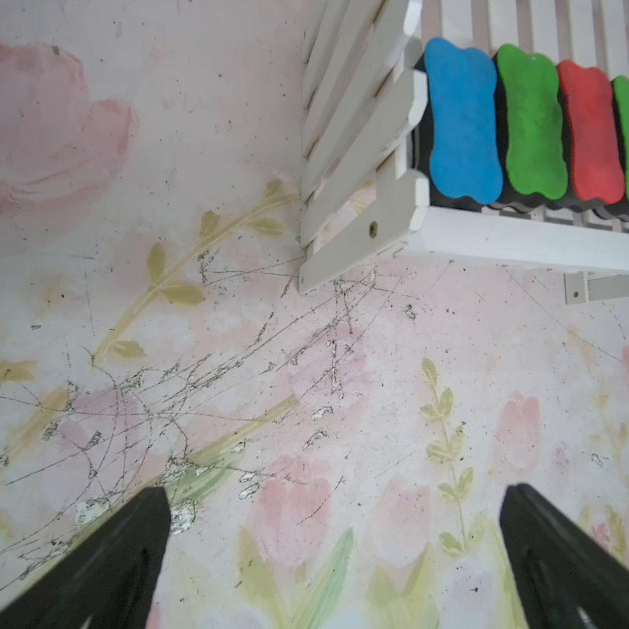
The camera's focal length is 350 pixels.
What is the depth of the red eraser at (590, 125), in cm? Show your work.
Real size: about 6.7 cm
Edges: (584, 68), (600, 199)
Size in pixels = sqrt((600 - 584)^2 + (199 - 68)^2) = 132 px
Depth = focal length * real size / size in pixels = 350 * 6.7 / 132 = 17.8 cm
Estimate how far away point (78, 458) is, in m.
0.23
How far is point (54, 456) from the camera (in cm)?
22.2
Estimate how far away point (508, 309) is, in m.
0.34
